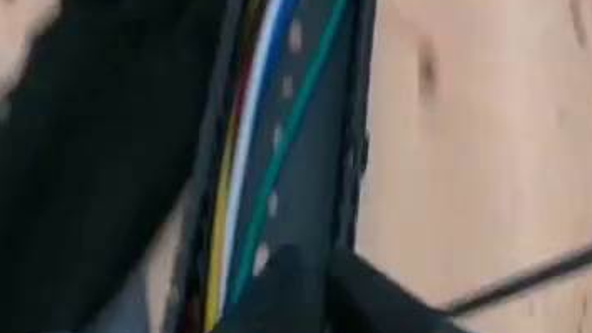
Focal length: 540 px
pixel (238,161) depth value: 8.0 inches
depth to pixel (137,121): 7.9 inches
Euclidean distance the black glove at (57,126) to pixel (340,102): 4.2 inches
range pixel (4,169) to pixel (244,40): 4.1 inches
the black glove at (57,126) depth estimate: 7.6 inches
spatial distance pixel (365,34) to pixel (238,161): 3.0 inches
pixel (244,40) camera depth: 8.7 inches
depth at pixel (4,169): 7.1 inches
